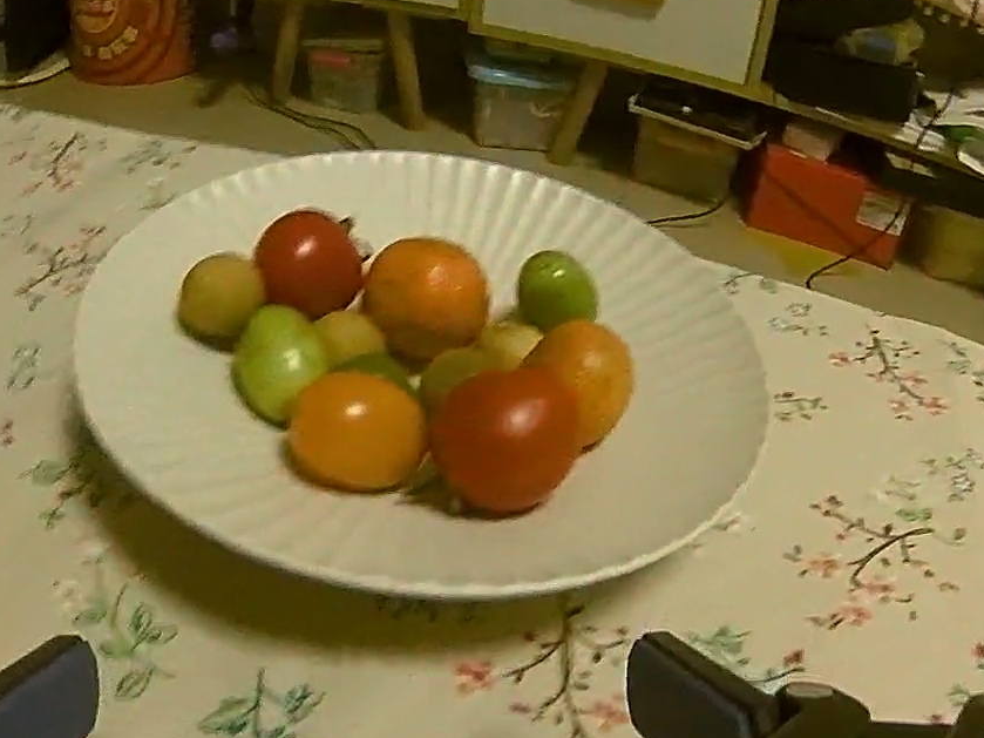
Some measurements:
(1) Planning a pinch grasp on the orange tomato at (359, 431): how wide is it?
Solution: About 3.6 centimeters
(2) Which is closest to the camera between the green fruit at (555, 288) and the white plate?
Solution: The white plate
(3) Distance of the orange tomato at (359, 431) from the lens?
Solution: About 22.2 centimeters
